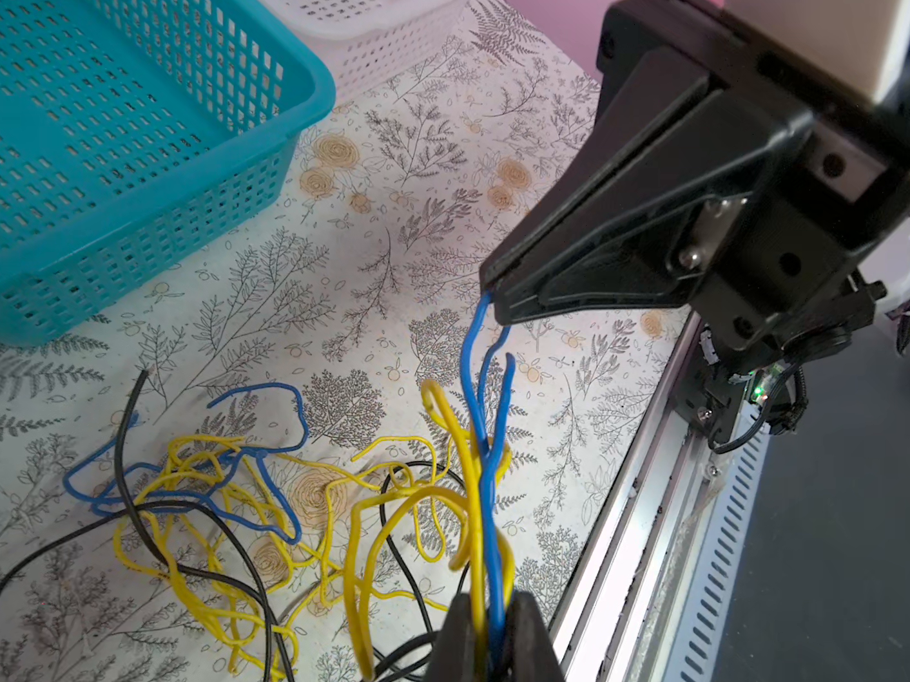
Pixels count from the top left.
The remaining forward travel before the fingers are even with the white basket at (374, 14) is 33.6 cm.
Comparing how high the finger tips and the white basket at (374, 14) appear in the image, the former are lower.
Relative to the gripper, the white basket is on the left.
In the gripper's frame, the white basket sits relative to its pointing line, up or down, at 16.3 cm up.
